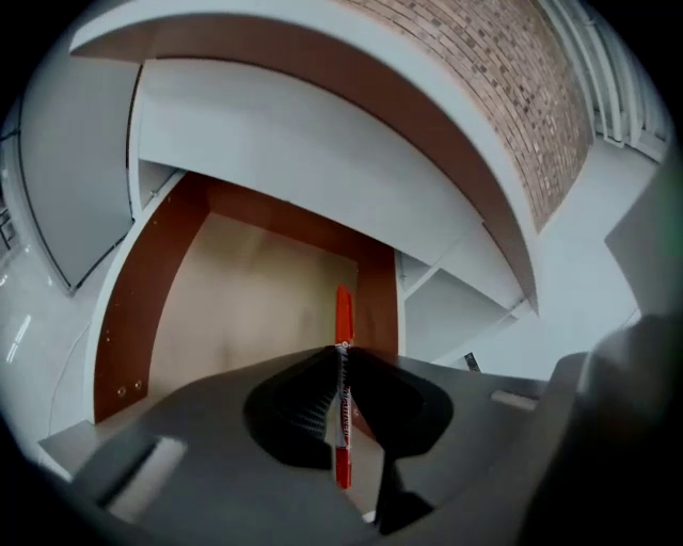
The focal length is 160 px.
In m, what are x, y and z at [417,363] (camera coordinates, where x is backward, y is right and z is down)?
(-0.070, 0.039, 0.046)

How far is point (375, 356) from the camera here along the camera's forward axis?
3.31 inches

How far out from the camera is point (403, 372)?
0.06 m

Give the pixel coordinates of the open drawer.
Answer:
(116, 320)

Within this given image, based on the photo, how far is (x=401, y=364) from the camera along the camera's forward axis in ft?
0.23

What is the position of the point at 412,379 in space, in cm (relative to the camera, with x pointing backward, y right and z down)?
(-5.7, 3.1, 4.5)

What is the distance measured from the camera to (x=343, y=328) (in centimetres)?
11.8

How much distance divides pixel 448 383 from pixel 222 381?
0.10 m

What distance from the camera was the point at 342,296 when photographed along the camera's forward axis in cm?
13.1

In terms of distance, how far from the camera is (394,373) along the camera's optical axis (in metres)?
0.06

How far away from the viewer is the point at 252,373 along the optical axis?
6.0cm

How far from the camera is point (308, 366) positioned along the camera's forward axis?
7.4 cm
